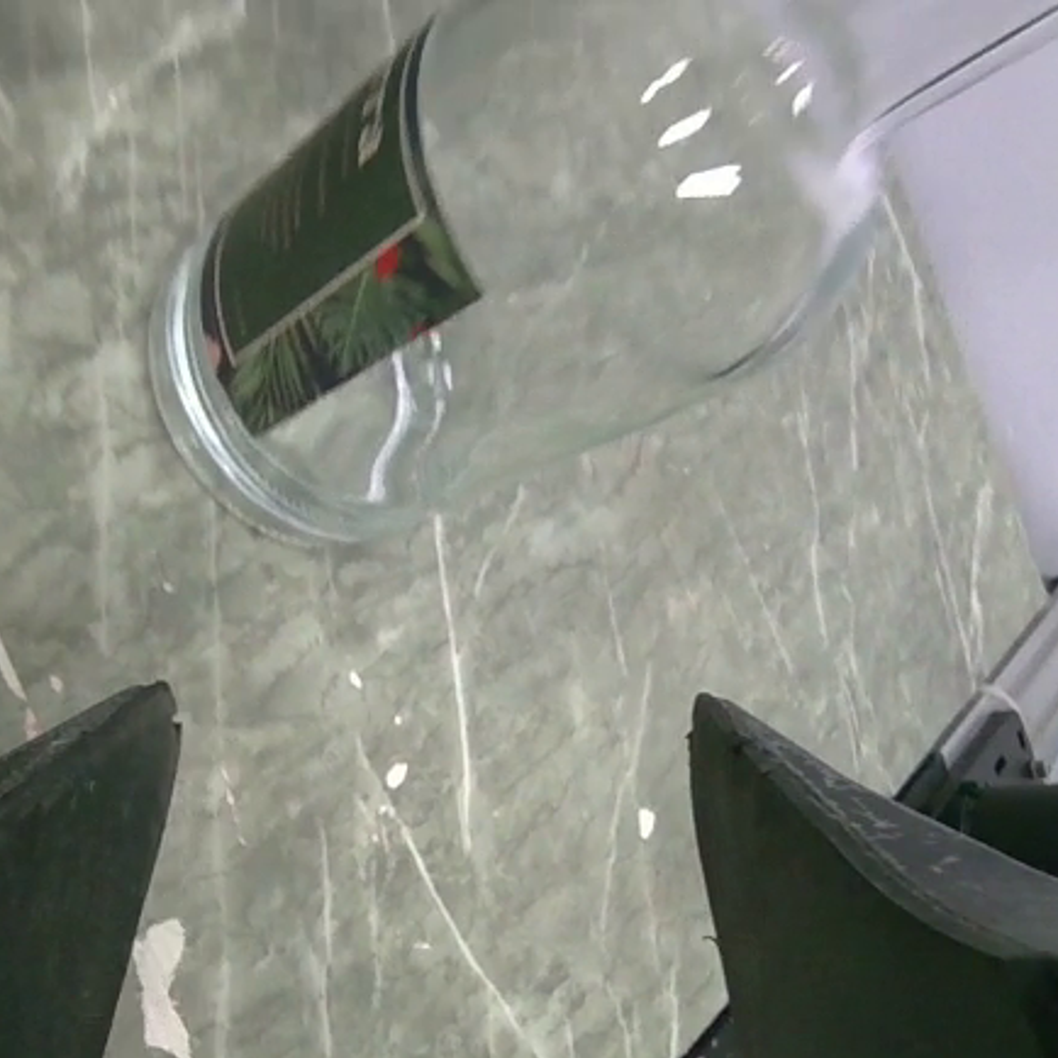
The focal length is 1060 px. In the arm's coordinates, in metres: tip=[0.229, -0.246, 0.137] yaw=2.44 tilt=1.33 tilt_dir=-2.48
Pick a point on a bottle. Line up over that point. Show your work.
Bottle: at (542, 242)
Spot straight below the gripper: (96, 812)
Error right in the image: about 0.013 m
Error up in the image: about 0.082 m
Image right, in the arm's axes = (cos(yaw), sin(yaw)) = (cos(2.44), sin(2.44)) = (-0.764, 0.645)
Image up, in the arm's axes = (-sin(yaw), cos(yaw)) = (-0.645, -0.764)
Move = error right * image right + error up * image up = 0.013 * (-0.764, 0.645) + 0.082 * (-0.645, -0.764) = (-0.063, -0.054) m
Target = tip + move = (0.229, -0.246) + (-0.063, -0.054) = (0.166, -0.300) m
Distance to move = sqrt((-0.063)^2 + (-0.054)^2) = 0.083 m
Lined up before moving (within 0.02 m)? 0.083 >= 0.02, so no
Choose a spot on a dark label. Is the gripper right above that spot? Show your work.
Dark label: at (335, 274)
Spot straight below the gripper: (96, 812)
Error right in the image: about -0.002 m
Error up in the image: about 0.092 m
Image right, in the arm's axes = (cos(yaw), sin(yaw)) = (cos(2.44), sin(2.44)) = (-0.764, 0.645)
Image up, in the arm's axes = (-sin(yaw), cos(yaw)) = (-0.645, -0.764)
Move = error right * image right + error up * image up = -0.002 * (-0.764, 0.645) + 0.092 * (-0.645, -0.764) = (-0.058, -0.072) m
Target = tip + move = (0.229, -0.246) + (-0.058, -0.072) = (0.171, -0.318) m
Distance to move = sqrt((-0.058)^2 + (-0.072)^2) = 0.092 m
Lined up (within 0.02 m)? 0.092 >= 0.02, so no
